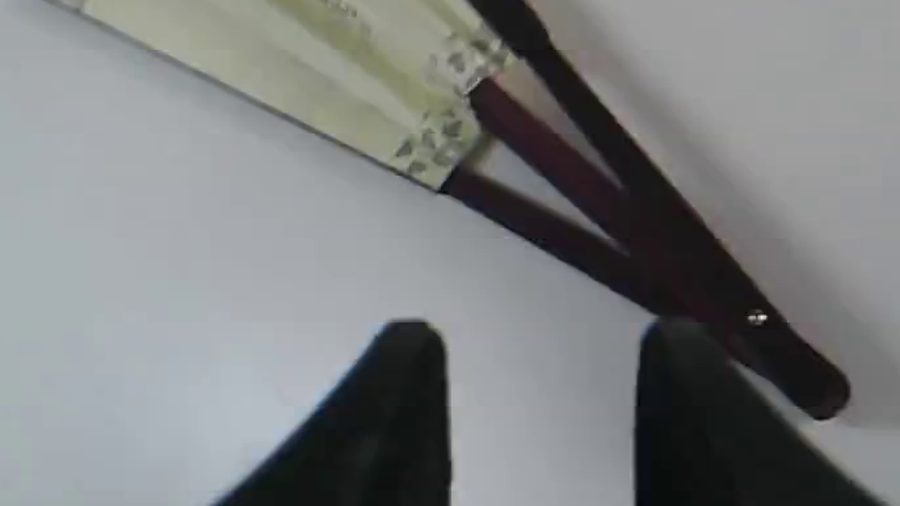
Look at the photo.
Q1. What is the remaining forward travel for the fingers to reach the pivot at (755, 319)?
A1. 16.2 cm.

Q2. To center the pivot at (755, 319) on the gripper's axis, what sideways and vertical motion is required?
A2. 5.5 cm to the right, then 7.9 cm down.

